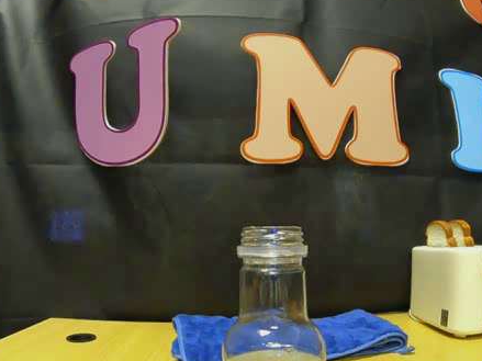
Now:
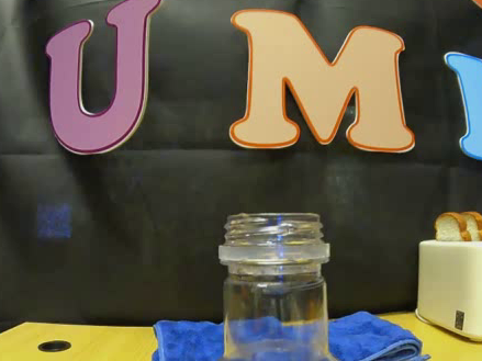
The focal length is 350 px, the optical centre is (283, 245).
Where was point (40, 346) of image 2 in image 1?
[67, 337]
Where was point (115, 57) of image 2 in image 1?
[137, 79]
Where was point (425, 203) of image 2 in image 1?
[418, 212]
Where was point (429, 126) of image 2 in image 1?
[423, 140]
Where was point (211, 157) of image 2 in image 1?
[224, 170]
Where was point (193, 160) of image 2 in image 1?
[208, 173]
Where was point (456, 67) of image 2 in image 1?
[450, 83]
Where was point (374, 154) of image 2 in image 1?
[371, 167]
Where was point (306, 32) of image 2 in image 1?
[309, 54]
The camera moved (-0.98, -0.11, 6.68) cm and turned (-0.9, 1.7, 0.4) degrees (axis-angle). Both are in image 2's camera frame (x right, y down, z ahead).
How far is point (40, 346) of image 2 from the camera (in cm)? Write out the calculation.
In image 1: (67, 337)
Lens distortion: too large to triangulate
Depth by eye ≈ 41.4 cm
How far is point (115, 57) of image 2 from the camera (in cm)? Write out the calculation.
In image 1: (137, 79)
Lens distortion: too large to triangulate
Depth by eye ≈ 48.0 cm
